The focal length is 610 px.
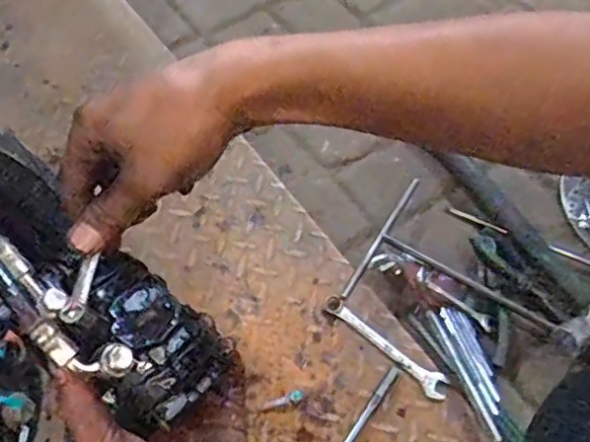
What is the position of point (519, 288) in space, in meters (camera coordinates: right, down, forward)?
(0.255, 0.077, 0.691)

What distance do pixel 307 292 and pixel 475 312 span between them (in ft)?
0.620

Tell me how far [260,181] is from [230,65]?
1.593 feet

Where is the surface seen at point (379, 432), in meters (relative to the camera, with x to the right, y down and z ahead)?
(0.088, 0.220, 0.633)

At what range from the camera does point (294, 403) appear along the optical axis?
0.648 metres

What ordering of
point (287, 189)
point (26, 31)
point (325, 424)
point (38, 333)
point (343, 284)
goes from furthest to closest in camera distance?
point (26, 31), point (287, 189), point (343, 284), point (325, 424), point (38, 333)

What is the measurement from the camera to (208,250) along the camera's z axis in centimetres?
74.9

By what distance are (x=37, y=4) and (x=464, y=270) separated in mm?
764

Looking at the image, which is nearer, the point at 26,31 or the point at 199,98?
the point at 199,98

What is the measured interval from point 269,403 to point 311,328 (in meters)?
0.094

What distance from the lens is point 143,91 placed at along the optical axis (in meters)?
0.298

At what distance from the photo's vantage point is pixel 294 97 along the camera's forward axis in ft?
1.004

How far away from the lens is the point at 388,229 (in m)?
0.717

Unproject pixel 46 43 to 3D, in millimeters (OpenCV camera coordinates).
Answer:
(-379, -270, 930)

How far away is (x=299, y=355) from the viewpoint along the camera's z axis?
26.70 inches

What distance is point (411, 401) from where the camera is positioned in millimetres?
646

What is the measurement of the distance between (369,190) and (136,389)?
0.509m

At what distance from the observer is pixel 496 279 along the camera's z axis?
2.279 ft

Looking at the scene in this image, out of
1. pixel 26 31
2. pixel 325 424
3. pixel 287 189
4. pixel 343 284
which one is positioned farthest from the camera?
pixel 26 31

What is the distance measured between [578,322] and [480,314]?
0.322 ft

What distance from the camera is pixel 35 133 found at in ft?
2.799

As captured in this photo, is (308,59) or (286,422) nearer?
(308,59)
